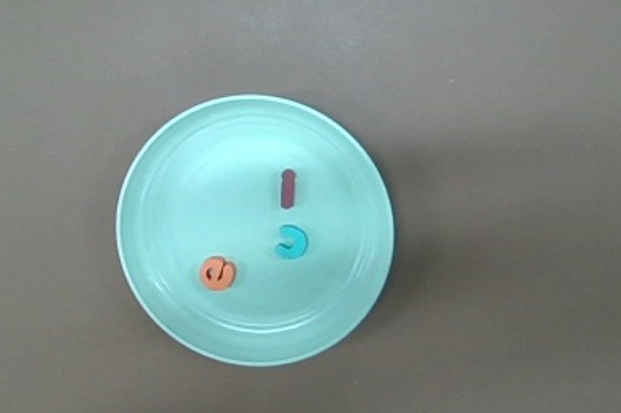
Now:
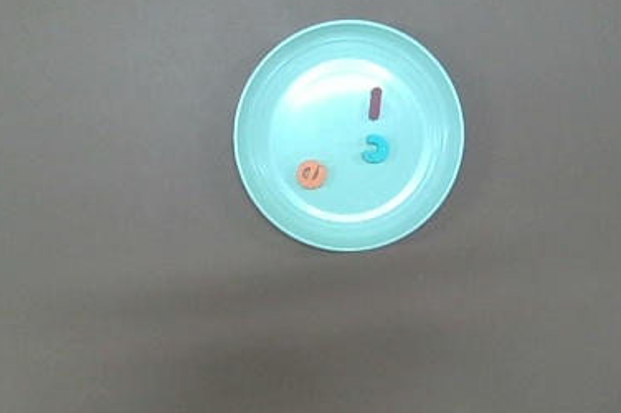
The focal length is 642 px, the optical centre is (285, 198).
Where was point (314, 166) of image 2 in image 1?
[219, 263]
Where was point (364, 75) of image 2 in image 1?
[272, 154]
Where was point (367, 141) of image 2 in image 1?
[281, 232]
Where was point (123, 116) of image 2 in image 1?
out of view
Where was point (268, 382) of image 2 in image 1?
out of view
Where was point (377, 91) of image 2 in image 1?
[289, 174]
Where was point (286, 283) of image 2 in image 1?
[198, 394]
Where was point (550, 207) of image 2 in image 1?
[511, 302]
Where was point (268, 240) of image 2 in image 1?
[173, 347]
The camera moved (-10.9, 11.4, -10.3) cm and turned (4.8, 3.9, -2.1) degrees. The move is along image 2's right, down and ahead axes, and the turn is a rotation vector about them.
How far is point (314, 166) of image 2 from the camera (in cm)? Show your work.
In image 1: (219, 263)
Lens distortion: small
Corrected for the turn = (219, 263) rotated by (-4.8, -3.9, 2.1) degrees = (170, 315)
Parallax in y = 315 - 166 = 149 px
Pixels from centre = 315 - 198 = 117 px
Depth = (focal length * move down - pixels from centre * move ahead) / parallax = (642 * 11.4 - 117 * (-10.3)) / 149 = (7318.8 - (-1205.1)) / 149 = 8523.9 / 149 = 57.2 cm
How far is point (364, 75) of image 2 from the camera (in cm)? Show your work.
In image 1: (272, 154)
Lens distortion: small
Corrected for the turn = (272, 154) rotated by (-4.8, -3.9, 2.1) degrees = (229, 207)
Parallax in x = 229 - 364 = -135 px
Pixels from centre = 229 - 285 = -56 px
Depth = (focal length * move right - pixels from centre * move ahead) / parallax = (642 * (-10.9) - (-56) * (-10.3)) / (-135) = (-6997.8 - 576.8) / (-135) = -7574.6 / (-135) = 56.1 cm
